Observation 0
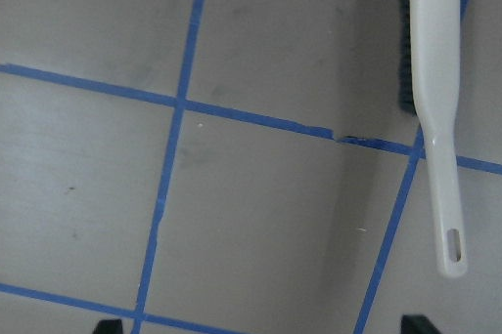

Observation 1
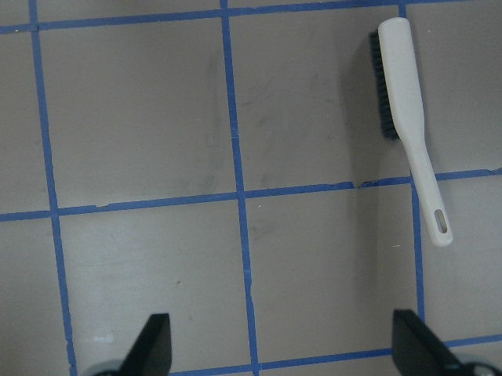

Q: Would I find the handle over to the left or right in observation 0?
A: right
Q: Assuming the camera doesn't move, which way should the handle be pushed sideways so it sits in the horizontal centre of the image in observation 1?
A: left
